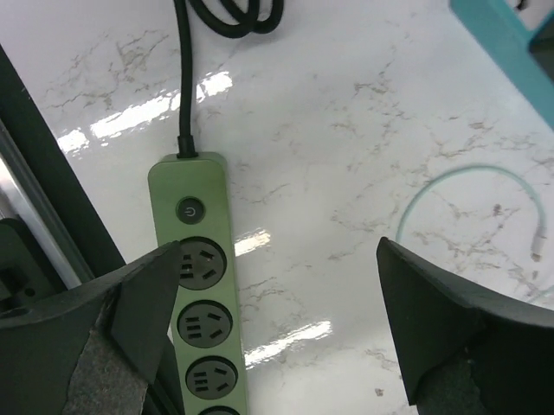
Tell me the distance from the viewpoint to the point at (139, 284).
10.5 cm

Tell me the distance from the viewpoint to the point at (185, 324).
22.4 cm

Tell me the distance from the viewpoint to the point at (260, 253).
25.2 cm

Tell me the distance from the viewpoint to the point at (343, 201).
25.1 cm

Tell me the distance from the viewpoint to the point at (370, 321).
28.3 cm

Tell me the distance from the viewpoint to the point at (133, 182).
22.5 cm

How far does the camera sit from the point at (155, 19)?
20.2 cm

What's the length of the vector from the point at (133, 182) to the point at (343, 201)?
14.7 cm

